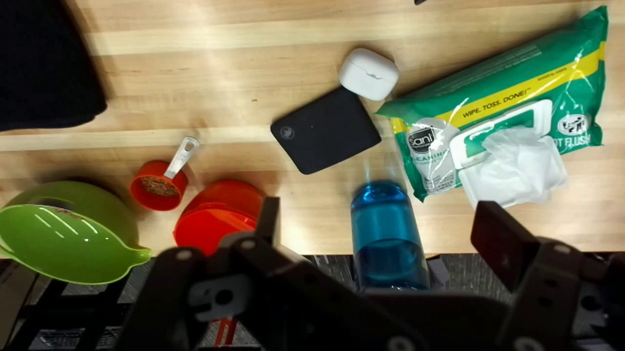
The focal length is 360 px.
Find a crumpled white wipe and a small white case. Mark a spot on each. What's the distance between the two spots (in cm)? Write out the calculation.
Crumpled white wipe: at (515, 159), depth ≈ 39.6 cm
Small white case: at (370, 73), depth ≈ 38.9 cm
Difference across the image ≈ 18.6 cm
Depth difference = 39.6 - 38.9 = 0.7 cm
Straight-line distance = sqrt(difference across the image^2 + depth difference^2) = sqrt(18.6^2 + 0.7^2) = 18.6 cm
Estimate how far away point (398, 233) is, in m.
0.457
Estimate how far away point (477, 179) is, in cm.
43.2
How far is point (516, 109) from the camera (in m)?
0.378
